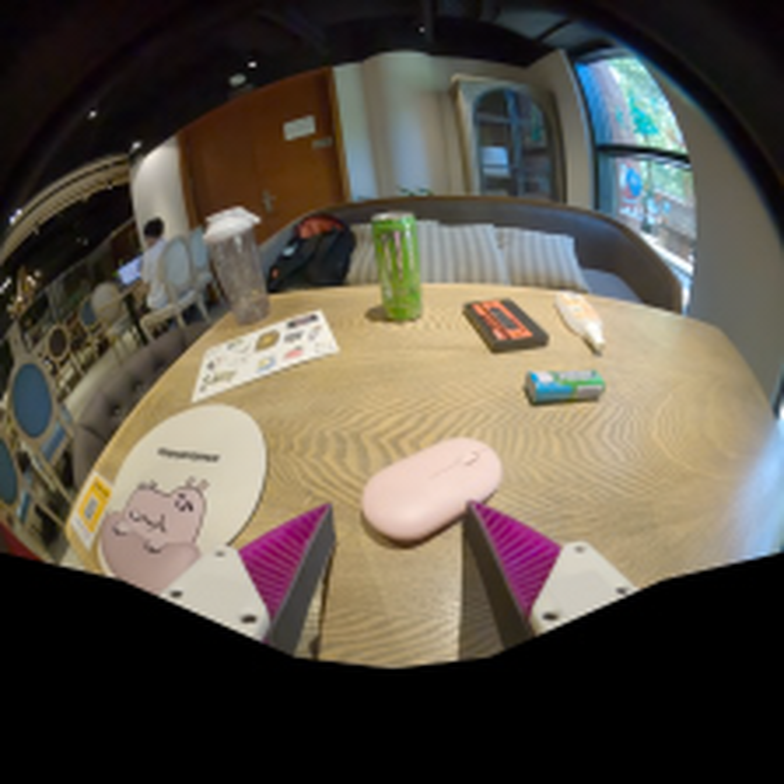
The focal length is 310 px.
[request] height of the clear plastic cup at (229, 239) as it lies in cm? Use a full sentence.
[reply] The clear plastic cup at (229, 239) stands 19.6 cm high.
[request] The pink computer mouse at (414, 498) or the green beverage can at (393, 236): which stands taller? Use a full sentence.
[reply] Of the pink computer mouse at (414, 498) and the green beverage can at (393, 236), the green beverage can is taller.
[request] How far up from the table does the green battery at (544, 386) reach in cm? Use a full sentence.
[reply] In this pose, the height of the green battery at (544, 386) is 2.1 cm.
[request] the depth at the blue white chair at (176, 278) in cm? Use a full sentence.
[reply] Along the camera's viewing axis, the blue white chair at (176, 278) is 210.8 cm out.
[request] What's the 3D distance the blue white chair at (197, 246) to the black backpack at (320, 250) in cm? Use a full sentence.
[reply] The blue white chair at (197, 246) and the black backpack at (320, 250) are 231.1 cm apart.
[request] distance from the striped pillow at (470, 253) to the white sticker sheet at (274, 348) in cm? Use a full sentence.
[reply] Measured in 3D, the distance from the striped pillow at (470, 253) to the white sticker sheet at (274, 348) is 91.9 cm.
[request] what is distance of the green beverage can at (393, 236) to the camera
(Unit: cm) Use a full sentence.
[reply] In camera coordinates, the green beverage can at (393, 236) has a depth of 34.8 cm.
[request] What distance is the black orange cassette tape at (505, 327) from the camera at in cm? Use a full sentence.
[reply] From the lens, the black orange cassette tape at (505, 327) is about 36.1 cm away.
